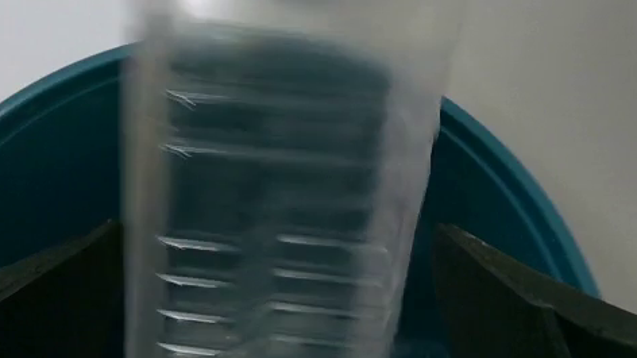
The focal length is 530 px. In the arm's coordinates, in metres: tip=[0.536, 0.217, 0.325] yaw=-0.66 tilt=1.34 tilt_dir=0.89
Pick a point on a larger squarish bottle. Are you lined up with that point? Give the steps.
Larger squarish bottle: pixel (304, 289)
Spot straight below the gripper: (270, 254)
Error right in the picture ≈ 0.012 m
Error up in the picture ≈ -0.009 m
Picture right, in the arm's axes = (cos(yaw), sin(yaw)) = (cos(-0.66), sin(-0.66)) = (0.790, -0.613)
Picture up, in the arm's axes = (-sin(yaw), cos(yaw)) = (0.613, 0.790)
Move = error right × picture right + error up × picture up = 0.012 × (0.790, -0.613) + (-0.009) × (0.613, 0.790) = (0.004, -0.014) m
Goal = tip + move = (0.536, 0.217) + (0.004, -0.014) = (0.540, 0.203) m
Length of the move = √(0.004² + (-0.014)²) = 0.015 m
Lined up (within 0.02 m)? 0.015 < 0.02, so yes
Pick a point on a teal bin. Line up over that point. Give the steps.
Teal bin: pixel (24, 181)
Spot straight below the gripper: (270, 254)
Error right in the picture ≈ -0.093 m
Error up in the picture ≈ 0.034 m
Picture right, in the arm's axes = (cos(yaw), sin(yaw)) = (cos(-0.66), sin(-0.66)) = (0.790, -0.613)
Picture up, in the arm's axes = (-sin(yaw), cos(yaw)) = (0.613, 0.790)
Move = error right × picture right + error up × picture up = -0.093 × (0.790, -0.613) + 0.034 × (0.613, 0.790) = (-0.053, 0.084) m
Goal = tip + move = (0.536, 0.217) + (-0.053, 0.084) = (0.483, 0.301) m
Length of the move = √((-0.053)² + 0.084²) = 0.099 m
Lined up before moving (within 0.02 m)? 0.099 ≥ 0.02, so no
